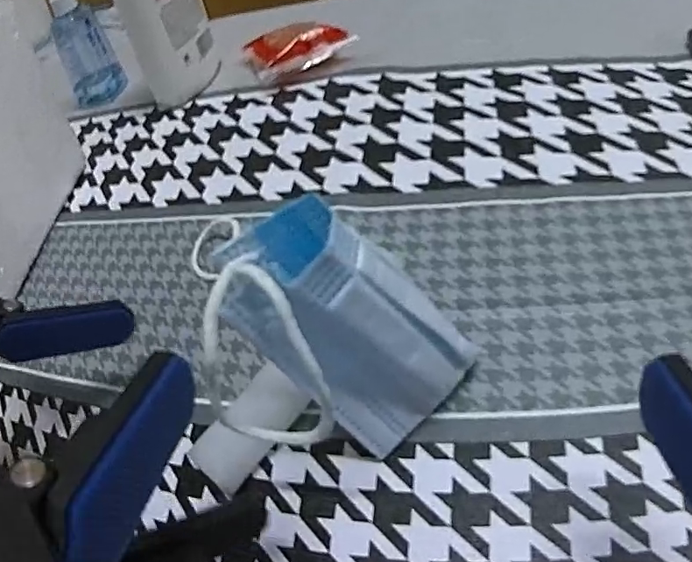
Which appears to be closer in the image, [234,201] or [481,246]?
[481,246]

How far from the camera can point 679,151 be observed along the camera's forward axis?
228 mm

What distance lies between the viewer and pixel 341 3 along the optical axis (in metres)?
0.44

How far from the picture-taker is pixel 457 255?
0.731 feet

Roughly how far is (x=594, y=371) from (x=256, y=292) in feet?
0.39

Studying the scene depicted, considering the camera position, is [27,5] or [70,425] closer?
[70,425]

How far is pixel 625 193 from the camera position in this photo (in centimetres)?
22.0

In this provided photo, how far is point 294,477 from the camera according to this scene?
176 mm

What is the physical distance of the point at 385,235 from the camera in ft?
0.79

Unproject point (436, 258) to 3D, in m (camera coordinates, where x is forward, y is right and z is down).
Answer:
(0.224, 0.038, -0.009)

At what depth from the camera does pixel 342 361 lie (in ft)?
0.47

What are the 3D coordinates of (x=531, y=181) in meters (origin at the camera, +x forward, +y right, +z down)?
(0.240, 0.087, -0.046)

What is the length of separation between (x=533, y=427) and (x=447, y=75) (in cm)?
23.5

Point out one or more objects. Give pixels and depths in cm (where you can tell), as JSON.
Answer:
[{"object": "white pump bottle", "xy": [157, 2], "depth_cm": 31.5}, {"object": "red packet", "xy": [297, 45], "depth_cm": 33.8}, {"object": "small clear bottle", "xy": [82, 45]}]

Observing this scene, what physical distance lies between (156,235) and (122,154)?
107 mm

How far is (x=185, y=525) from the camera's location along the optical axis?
0.385 feet

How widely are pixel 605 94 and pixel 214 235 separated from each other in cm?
23.3
